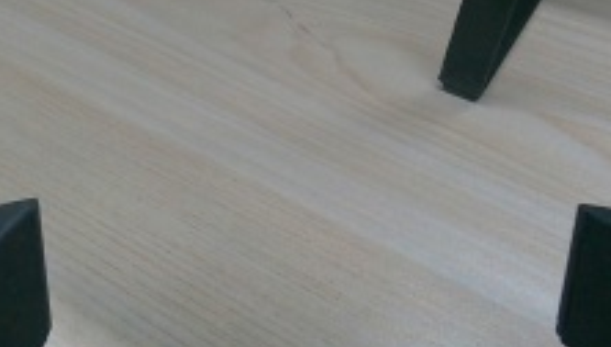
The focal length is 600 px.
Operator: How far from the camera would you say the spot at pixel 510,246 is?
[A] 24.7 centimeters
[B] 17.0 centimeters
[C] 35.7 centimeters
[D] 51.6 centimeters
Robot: [B] 17.0 centimeters
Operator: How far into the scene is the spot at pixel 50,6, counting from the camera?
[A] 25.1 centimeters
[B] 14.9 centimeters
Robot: [A] 25.1 centimeters
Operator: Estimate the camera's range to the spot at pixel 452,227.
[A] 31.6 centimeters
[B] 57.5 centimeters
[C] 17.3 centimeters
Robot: [C] 17.3 centimeters
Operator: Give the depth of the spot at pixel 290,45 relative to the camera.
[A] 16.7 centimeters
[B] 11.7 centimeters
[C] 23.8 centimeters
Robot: [C] 23.8 centimeters
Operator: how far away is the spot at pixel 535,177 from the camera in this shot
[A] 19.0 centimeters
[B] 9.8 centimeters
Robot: [A] 19.0 centimeters
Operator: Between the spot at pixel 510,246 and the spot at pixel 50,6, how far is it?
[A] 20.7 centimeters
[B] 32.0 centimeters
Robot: [A] 20.7 centimeters
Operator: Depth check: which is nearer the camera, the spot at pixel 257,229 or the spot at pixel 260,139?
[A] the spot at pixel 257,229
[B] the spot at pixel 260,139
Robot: [A] the spot at pixel 257,229
